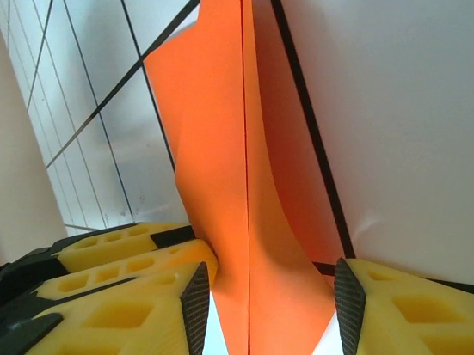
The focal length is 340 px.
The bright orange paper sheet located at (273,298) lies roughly 1 in from the fingertips.
